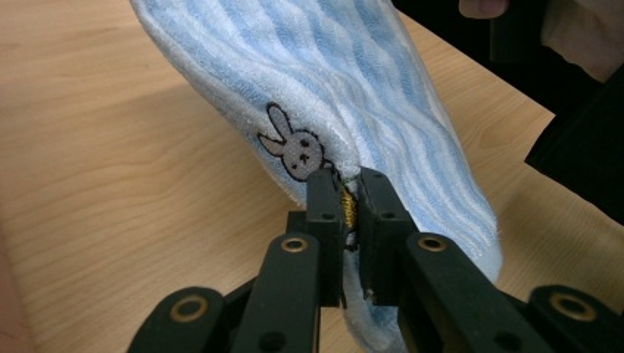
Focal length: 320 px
* **depth gap the surface at <115, 47> vs the surface at <320, 161>:** 156 mm
* **measured depth of the surface at <192, 93>:** 251 mm
* **sensor-to-surface at <31, 133> distance:** 203 mm
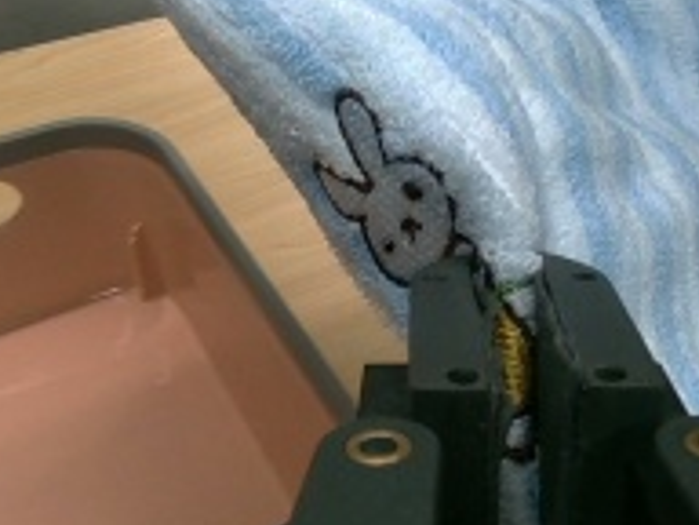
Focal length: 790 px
* **depth gap the surface at <129, 78> vs the surface at <176, 406>:** 171 mm
* **measured depth of the surface at <89, 413>:** 324 mm
* **sensor-to-surface at <45, 1> distance:** 1739 mm
